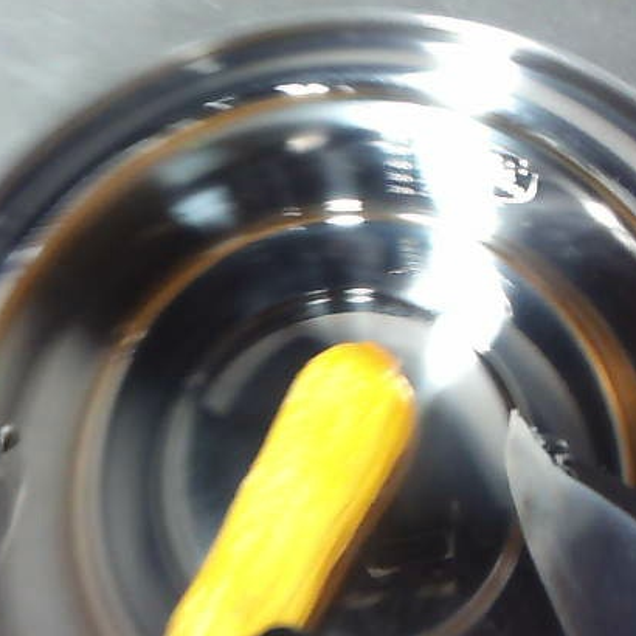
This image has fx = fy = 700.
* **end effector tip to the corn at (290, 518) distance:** 0.08m
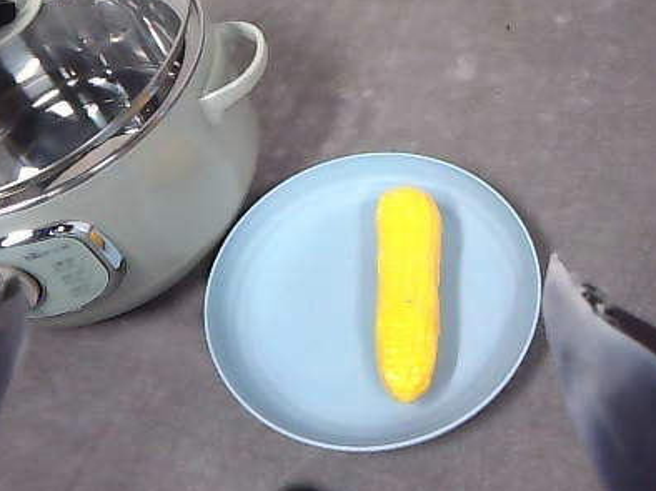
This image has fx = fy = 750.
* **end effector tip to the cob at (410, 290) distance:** 0.29m
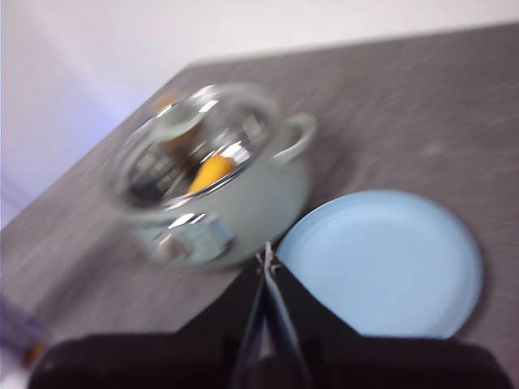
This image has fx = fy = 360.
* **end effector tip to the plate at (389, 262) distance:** 0.28m
